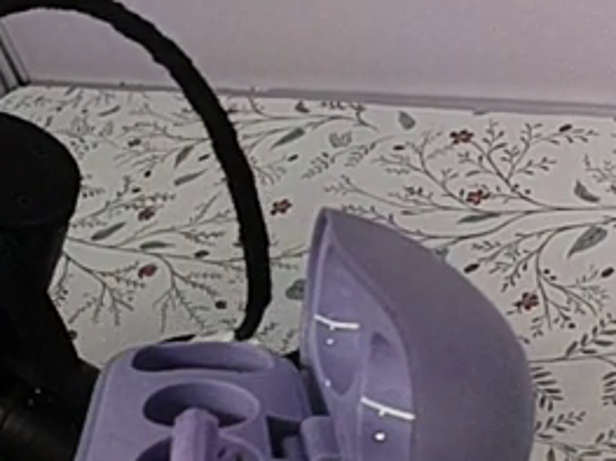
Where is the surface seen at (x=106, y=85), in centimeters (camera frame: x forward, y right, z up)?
(88.2, -23.0, 16.5)

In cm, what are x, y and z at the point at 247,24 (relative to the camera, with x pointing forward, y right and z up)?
(72.0, -5.5, 19.0)

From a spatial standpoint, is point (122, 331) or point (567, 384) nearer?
point (567, 384)

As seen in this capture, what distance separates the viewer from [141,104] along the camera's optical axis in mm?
800

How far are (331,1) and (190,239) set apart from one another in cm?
23.6

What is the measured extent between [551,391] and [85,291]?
1.125ft

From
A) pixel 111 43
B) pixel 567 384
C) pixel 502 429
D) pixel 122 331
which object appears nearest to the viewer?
pixel 502 429

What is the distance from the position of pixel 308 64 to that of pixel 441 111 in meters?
0.148

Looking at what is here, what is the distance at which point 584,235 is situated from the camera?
478 millimetres

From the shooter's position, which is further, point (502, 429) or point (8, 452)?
point (8, 452)

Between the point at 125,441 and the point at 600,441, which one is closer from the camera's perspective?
the point at 125,441

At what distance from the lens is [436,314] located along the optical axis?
0.077 m

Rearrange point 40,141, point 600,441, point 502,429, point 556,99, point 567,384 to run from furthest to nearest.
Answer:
1. point 556,99
2. point 567,384
3. point 600,441
4. point 40,141
5. point 502,429

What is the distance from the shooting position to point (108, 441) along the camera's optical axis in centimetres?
8.2

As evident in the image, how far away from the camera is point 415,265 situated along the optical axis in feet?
0.284

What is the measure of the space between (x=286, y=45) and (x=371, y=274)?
656 millimetres

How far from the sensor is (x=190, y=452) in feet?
0.250

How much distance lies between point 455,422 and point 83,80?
910 mm

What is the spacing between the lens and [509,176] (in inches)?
21.44

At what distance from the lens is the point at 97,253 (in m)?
0.613

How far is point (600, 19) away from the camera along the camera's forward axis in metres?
0.540

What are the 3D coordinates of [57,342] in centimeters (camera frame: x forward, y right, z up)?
(25.9, -8.3, -3.9)

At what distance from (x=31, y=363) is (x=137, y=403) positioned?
7.16 inches
